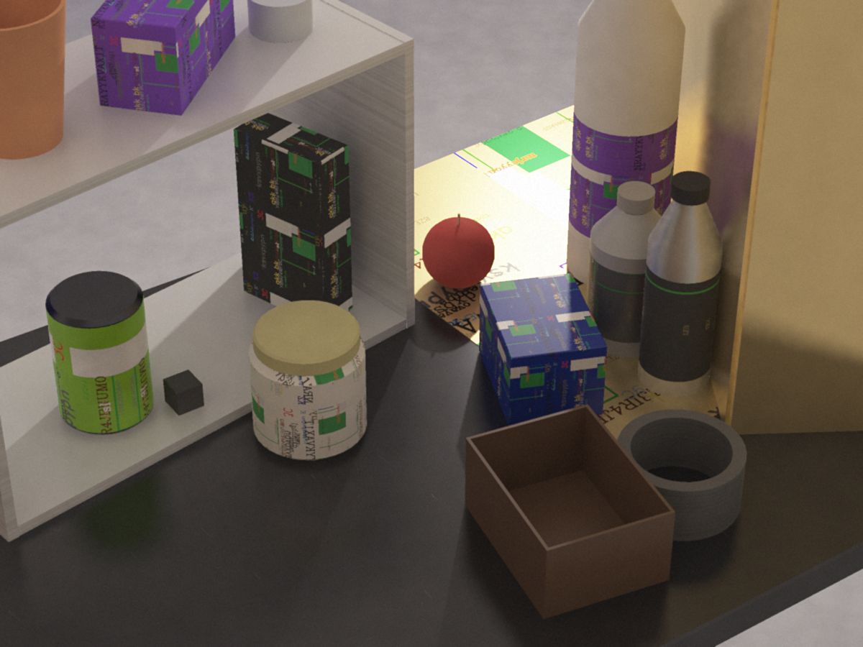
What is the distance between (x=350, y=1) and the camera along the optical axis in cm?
363.0

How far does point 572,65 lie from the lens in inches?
135.16

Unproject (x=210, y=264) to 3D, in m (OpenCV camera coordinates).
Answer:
(-0.326, -0.086, 2.932)

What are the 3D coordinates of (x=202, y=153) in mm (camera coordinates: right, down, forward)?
(-367, -273, 3191)

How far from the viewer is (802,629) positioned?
231.8 centimetres

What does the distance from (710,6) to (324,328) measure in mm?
401

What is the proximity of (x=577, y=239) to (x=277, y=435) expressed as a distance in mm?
351

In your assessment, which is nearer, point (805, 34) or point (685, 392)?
point (805, 34)

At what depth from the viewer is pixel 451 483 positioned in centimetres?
152.1

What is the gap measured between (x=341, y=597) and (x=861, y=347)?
44.5cm

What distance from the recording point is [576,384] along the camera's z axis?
5.134 ft

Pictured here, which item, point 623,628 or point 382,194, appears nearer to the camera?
point 623,628

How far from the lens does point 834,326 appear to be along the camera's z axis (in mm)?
1513

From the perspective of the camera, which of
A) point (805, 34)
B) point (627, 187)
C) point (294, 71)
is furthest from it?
point (627, 187)

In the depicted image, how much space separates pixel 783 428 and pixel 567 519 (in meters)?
0.206

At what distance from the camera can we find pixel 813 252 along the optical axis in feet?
4.829

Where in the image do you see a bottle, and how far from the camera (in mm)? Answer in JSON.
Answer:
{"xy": [681, 292], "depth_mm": 1548}

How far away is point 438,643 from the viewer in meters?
1.382
